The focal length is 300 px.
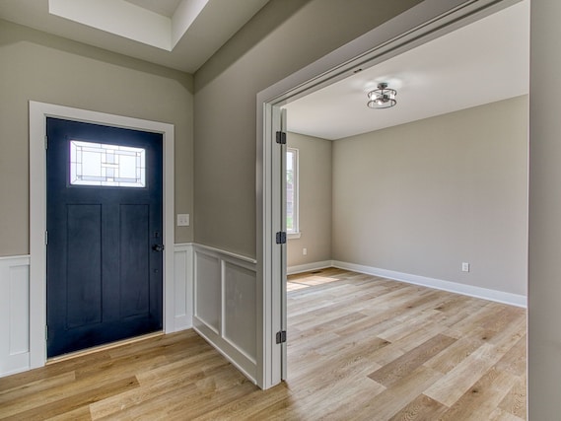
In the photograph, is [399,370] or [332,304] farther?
[332,304]

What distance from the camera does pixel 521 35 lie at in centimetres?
239

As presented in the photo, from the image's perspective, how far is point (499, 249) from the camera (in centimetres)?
398

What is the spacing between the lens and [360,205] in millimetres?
5751

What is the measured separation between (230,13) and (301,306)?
3217 mm

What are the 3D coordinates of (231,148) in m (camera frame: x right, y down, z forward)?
(-0.41, -0.52, 2.51)

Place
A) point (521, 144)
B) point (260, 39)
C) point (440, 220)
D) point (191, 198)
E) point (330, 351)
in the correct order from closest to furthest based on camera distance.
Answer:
point (260, 39) < point (330, 351) < point (191, 198) < point (521, 144) < point (440, 220)

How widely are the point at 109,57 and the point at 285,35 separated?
178 centimetres

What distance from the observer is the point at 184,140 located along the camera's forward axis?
313 centimetres

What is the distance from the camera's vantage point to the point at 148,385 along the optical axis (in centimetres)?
213

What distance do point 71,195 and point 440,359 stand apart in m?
3.40

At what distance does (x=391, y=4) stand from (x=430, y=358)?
8.48 feet

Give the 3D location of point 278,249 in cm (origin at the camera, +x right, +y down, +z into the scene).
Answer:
(-1, 28, 214)

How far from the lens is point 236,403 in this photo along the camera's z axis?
1.93 m

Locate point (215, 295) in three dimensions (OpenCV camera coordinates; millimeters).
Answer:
(-597, 779, 2746)

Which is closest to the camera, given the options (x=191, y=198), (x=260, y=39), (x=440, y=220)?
(x=260, y=39)

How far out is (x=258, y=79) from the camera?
7.16ft

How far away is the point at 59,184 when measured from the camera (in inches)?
98.5

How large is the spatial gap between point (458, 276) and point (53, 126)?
5177 millimetres

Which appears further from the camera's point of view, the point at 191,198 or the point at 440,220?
the point at 440,220

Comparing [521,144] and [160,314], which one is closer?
[160,314]

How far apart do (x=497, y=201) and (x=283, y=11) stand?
3734 millimetres

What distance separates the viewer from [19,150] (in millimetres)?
2331
